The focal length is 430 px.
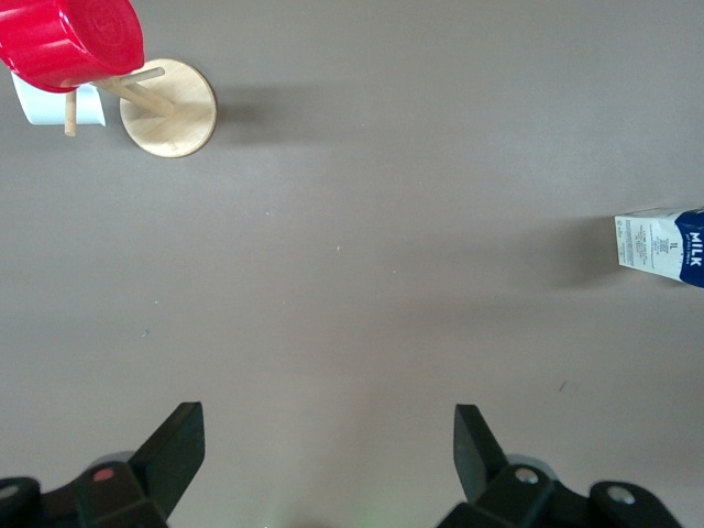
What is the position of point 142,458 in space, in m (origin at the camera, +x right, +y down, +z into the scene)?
(-0.059, 0.052, 0.117)

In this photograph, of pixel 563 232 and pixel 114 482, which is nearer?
pixel 114 482

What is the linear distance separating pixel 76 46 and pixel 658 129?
66.9 centimetres

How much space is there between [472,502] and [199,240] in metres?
0.575

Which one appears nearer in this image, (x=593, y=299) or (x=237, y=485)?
(x=593, y=299)

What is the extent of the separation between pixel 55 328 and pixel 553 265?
731 mm

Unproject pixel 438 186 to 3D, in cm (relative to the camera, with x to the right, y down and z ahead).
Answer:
(11.4, -11.4, 58.9)

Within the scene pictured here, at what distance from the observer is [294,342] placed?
0.626 metres

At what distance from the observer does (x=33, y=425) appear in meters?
0.647

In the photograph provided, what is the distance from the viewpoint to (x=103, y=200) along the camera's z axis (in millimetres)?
591

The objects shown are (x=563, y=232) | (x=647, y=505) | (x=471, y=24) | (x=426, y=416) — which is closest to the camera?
(x=647, y=505)

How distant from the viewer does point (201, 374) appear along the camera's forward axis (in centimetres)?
63.4

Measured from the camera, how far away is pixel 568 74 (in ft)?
1.850

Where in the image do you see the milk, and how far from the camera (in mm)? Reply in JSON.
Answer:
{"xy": [659, 248], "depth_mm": 516}

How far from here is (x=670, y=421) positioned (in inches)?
25.55

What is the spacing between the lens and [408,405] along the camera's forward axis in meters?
0.643

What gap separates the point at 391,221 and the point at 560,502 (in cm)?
51.1

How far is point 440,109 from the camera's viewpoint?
0.572 metres
